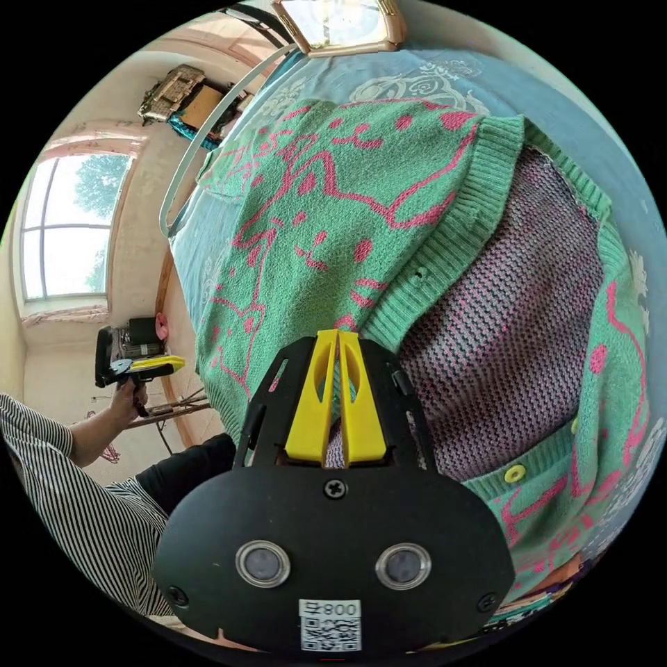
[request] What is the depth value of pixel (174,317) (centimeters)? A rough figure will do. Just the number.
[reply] 235
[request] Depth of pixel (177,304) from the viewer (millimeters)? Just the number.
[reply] 2235
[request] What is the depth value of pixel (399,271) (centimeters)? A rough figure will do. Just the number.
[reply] 17
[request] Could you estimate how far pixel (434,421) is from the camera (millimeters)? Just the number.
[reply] 156
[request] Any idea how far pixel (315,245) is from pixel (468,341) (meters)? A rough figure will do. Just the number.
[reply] 0.18
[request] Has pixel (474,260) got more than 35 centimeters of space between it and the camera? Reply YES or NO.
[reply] NO.
